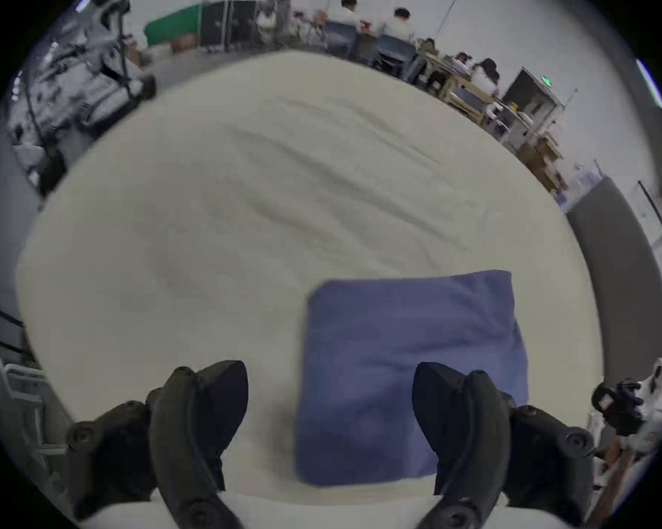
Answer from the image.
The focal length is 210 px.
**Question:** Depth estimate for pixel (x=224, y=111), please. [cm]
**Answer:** About 29.1 cm

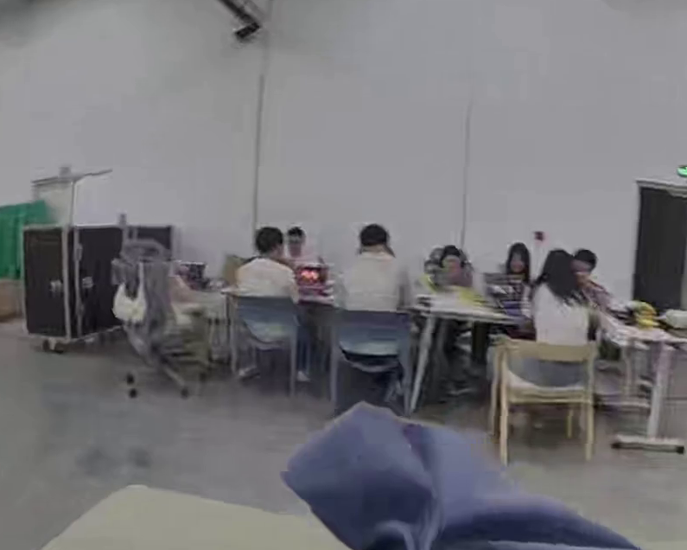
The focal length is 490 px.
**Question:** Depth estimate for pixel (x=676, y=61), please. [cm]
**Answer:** About 486.5 cm

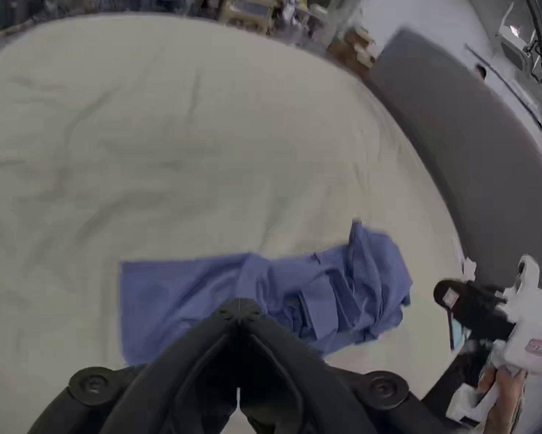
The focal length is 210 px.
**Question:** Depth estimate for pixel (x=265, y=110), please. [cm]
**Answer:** About 39.0 cm

